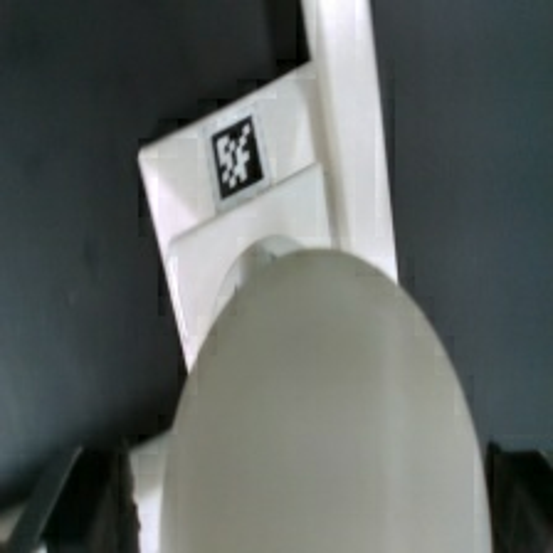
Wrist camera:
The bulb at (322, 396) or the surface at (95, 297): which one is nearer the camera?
the bulb at (322, 396)

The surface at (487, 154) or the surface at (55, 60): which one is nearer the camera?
the surface at (55, 60)

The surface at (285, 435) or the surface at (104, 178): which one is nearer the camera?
the surface at (285, 435)

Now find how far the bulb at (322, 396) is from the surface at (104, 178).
about 15.4 centimetres

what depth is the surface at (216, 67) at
about 18.6 centimetres

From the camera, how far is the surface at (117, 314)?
about 19.9 centimetres

